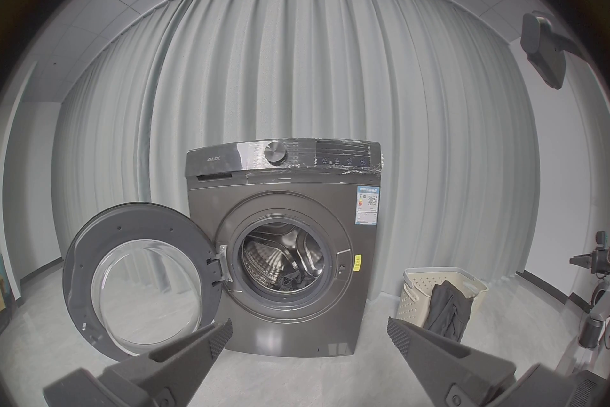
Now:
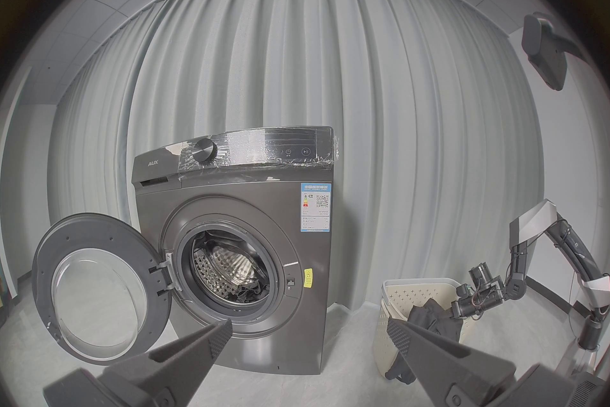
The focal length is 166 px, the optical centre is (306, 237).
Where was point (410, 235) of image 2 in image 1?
[422, 231]
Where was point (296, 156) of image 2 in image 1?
[356, 164]
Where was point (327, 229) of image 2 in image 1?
[374, 222]
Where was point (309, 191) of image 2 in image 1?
[363, 193]
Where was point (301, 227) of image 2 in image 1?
[355, 220]
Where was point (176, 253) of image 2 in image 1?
[232, 245]
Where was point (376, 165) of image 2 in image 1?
[394, 169]
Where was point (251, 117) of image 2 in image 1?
[282, 121]
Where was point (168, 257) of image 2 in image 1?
[222, 250]
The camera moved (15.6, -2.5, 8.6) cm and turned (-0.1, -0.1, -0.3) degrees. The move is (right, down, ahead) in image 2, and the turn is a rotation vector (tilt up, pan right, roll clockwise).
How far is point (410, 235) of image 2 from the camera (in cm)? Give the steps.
Same point in image 1: (422, 231)
Lens distortion: too large to triangulate
Estimated depth ≈ 81.9 cm
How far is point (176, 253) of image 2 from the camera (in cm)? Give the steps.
Same point in image 1: (232, 245)
Lens distortion: too large to triangulate
Estimated depth ≈ 41.8 cm
